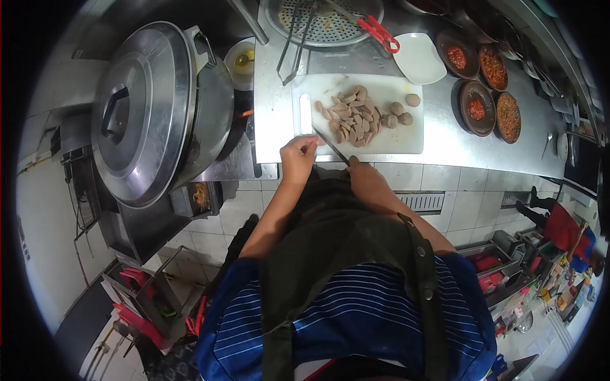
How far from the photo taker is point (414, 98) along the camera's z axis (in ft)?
1.26

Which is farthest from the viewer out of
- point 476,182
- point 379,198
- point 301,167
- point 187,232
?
point 187,232

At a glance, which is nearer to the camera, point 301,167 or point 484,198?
point 301,167

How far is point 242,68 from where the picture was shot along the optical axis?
1.984 feet

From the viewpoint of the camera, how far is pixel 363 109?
0.40m

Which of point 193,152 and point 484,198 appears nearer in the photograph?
point 193,152

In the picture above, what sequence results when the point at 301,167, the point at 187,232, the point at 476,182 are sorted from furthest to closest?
1. the point at 187,232
2. the point at 476,182
3. the point at 301,167

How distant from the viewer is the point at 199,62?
272 mm

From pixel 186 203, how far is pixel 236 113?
1.963ft

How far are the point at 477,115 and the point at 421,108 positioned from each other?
209 millimetres

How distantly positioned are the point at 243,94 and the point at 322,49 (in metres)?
0.39

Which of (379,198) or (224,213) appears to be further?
(224,213)

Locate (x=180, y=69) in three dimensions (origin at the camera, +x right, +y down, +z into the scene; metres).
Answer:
(-0.265, -0.242, 0.254)

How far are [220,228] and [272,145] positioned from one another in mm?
1504

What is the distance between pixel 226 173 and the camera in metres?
0.77

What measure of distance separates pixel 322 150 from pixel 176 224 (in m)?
1.08

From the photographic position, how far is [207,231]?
1.69 metres

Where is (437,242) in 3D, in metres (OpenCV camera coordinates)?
(0.235, 0.097, 0.315)

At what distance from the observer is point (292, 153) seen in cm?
38.1

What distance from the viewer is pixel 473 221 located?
153.5cm

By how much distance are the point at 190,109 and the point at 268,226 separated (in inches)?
11.21

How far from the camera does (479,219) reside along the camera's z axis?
1.52m

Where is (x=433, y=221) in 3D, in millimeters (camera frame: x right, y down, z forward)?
(1030, 251, 1479)
